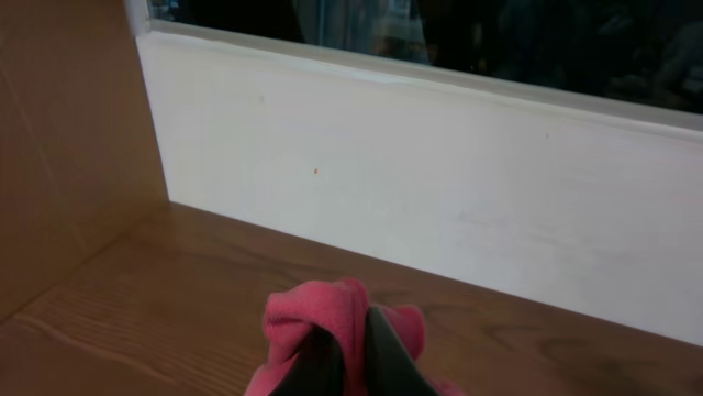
Input: For this image, determine the depth of the point at <192, 168>. Give it in cm. Just the number.
Output: 76.4
Input: From where the camera sits, does the point at <73, 340> lie nearer than the point at <316, 215>?
Output: Yes
Input: Where along the depth axis is the point at <508, 232>, counting from the camera? Give it in cm. Just the number.
Output: 63.2
Input: In the actual world, the point at <590, 140> is how far from the point at <192, 168>? Give it in cm. Just the number.
Output: 73.6
Input: Need depth of the point at <590, 140> from the camera. Give it in cm. Just the number.
Output: 51.8
Input: What's the distance from my viewpoint to the point at <349, 81>? Give it in cm. Just the number.
Output: 57.5
